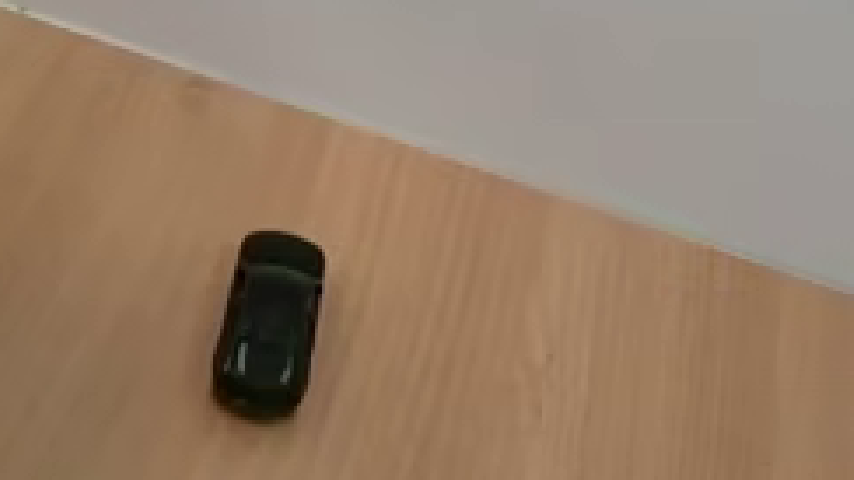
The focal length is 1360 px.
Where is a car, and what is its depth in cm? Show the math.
Location: (267, 327)
Opposite edges: (227, 316), (315, 337)
Span in the image = √((315 - 227)² + (337 - 316)²) = 90 px
Physical span ≈ 2.6 cm
Distance = focal length · physical span / span in the image = 1360 · 2.6 / 90 = 39.3 cm
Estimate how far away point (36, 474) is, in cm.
36.6
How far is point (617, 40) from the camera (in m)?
0.435
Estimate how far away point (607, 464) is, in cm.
40.5
